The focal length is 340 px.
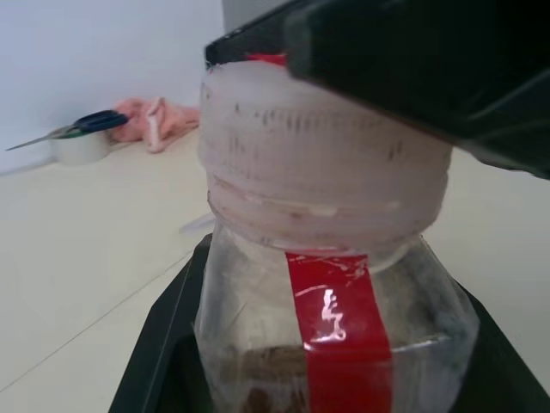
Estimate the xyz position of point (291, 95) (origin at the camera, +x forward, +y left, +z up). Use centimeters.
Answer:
(6.2, -0.3, 2.1)

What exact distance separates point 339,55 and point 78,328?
28.6 centimetres

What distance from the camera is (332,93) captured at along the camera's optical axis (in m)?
0.060

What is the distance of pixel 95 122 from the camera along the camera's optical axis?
559mm

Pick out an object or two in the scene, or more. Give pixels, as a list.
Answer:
- bottle (331,327)

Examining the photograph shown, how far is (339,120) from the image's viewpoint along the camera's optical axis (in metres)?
0.063

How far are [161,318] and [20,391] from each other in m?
0.231

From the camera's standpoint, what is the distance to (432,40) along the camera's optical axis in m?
0.049

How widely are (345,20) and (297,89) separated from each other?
0.015 m

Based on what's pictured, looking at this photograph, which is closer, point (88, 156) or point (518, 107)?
point (518, 107)

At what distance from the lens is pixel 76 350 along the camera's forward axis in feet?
0.791

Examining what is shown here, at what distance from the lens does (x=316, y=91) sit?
61 mm

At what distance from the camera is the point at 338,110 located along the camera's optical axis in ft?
0.204

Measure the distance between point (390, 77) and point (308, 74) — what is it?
13 mm

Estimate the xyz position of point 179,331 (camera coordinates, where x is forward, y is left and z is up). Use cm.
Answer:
(6.0, 1.7, -2.2)

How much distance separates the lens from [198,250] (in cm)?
7.3

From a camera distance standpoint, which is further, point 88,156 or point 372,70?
point 88,156
